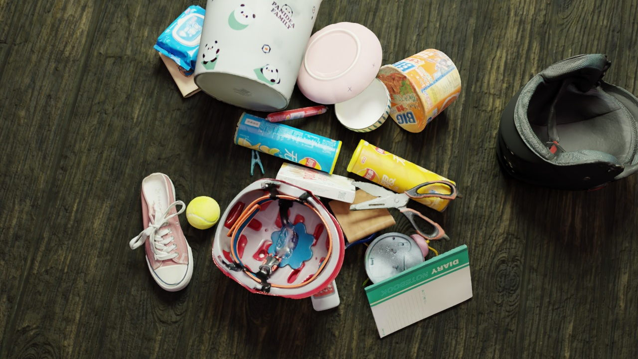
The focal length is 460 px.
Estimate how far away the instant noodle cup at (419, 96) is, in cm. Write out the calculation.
Opposite edges: (389, 111), (461, 84)
True size ≈ 15.7 cm
Size in pixels = √((461 − 389)² + (111 − 84)²) = 77 px
Distance from the camera = focal length × true size ÷ size in pixels = 460 × 15.7 ÷ 77 = 93.8 cm
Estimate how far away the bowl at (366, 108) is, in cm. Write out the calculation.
Opposite edges: (339, 121), (388, 90)
True size ≈ 12.0 cm
Size in pixels = √((388 − 339)² + (121 − 90)²) = 58 px
Distance from the camera = focal length × true size ÷ size in pixels = 460 × 12.0 ÷ 58 = 95.2 cm
